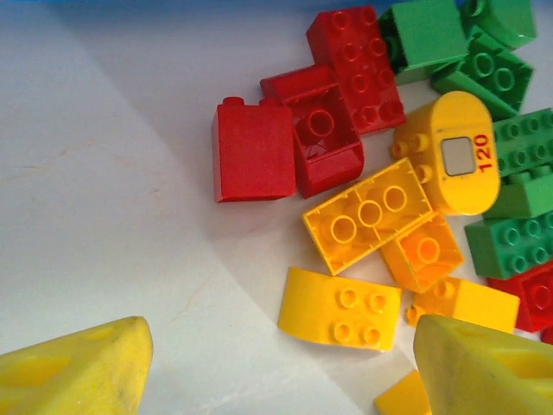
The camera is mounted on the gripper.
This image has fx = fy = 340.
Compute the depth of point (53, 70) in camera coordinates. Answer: 15 cm
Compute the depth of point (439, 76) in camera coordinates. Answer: 19 cm
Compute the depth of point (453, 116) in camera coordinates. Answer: 17 cm
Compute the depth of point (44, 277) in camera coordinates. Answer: 14 cm
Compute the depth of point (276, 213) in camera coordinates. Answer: 17 cm
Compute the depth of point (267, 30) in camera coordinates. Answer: 18 cm
